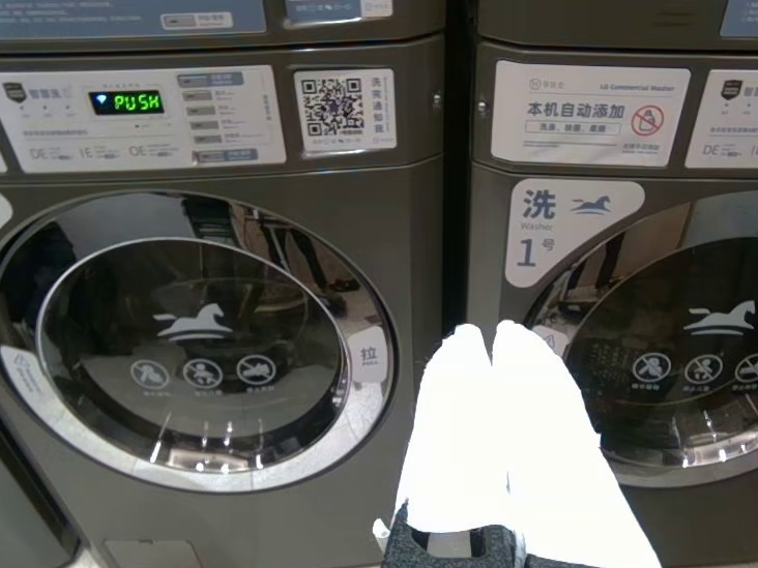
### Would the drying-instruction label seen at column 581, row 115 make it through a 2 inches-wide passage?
Nope.

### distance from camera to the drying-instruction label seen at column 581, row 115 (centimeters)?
About 70 centimeters.

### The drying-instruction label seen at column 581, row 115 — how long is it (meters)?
About 0.19 meters.

